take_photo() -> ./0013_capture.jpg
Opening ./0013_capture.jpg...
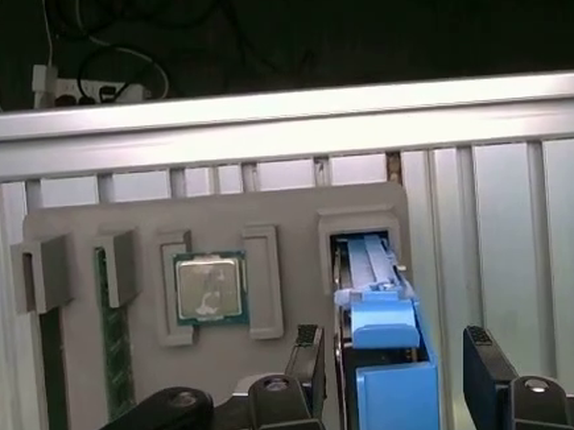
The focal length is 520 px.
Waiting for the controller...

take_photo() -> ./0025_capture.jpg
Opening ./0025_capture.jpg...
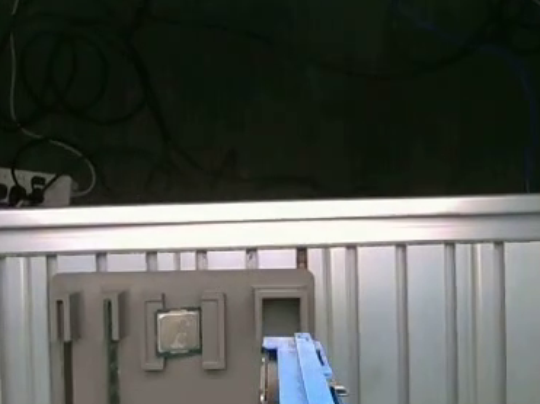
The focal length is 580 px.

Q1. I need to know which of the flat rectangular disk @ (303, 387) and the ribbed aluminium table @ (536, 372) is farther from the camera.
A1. The ribbed aluminium table.

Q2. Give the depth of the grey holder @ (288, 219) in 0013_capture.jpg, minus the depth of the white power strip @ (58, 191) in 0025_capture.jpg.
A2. -39.2 inches.

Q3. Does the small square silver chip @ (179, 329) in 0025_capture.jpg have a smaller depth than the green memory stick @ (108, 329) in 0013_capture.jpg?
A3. Nope.

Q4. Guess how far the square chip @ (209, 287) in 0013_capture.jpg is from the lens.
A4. 10.5 inches.

